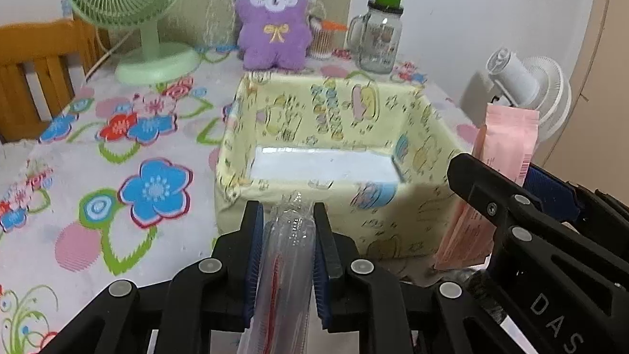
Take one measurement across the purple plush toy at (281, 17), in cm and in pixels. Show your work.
Physical span ≈ 12.5 cm
Edges: (239, 21), (307, 16)
Apparent span = sqrt((307 - 239)^2 + (21 - 16)^2) = 68 px
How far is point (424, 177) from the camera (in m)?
0.26
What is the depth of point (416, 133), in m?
0.28
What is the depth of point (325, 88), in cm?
29.3
